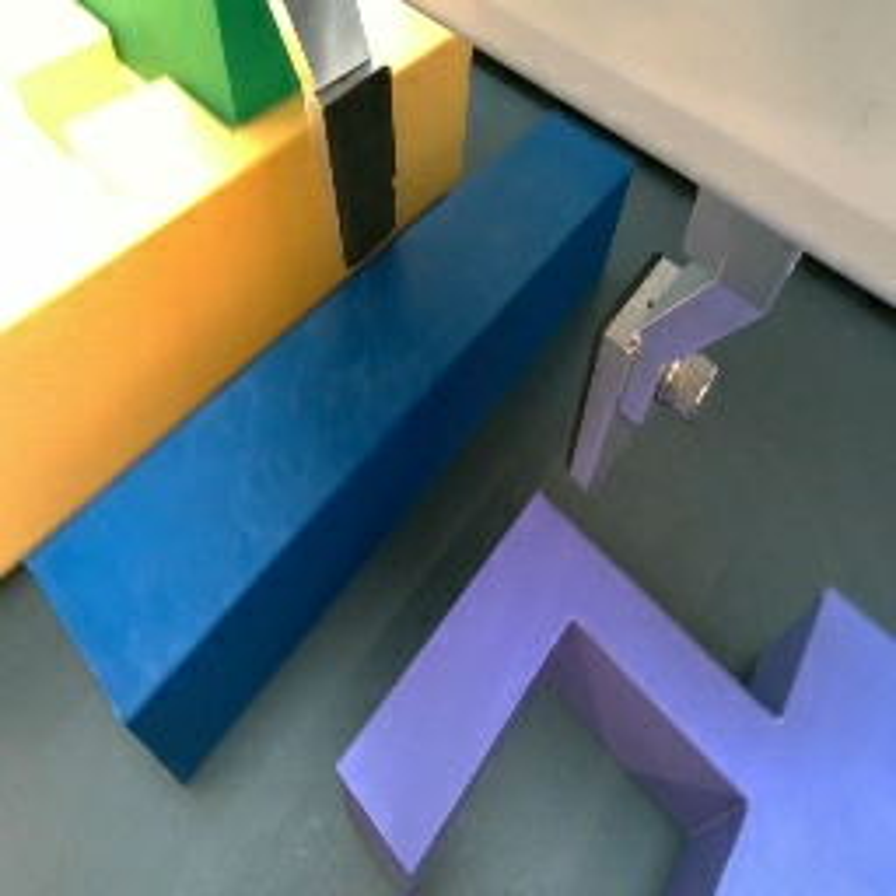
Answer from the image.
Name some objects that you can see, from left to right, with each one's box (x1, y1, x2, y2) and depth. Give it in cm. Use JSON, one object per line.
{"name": "yellow block", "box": [0, 4, 469, 570], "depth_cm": 14.0}
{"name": "blue rectangular block", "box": [28, 116, 630, 780], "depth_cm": 11.2}
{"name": "green block", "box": [80, 0, 298, 126], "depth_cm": 14.9}
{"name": "purple block", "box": [340, 497, 896, 896], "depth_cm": 10.7}

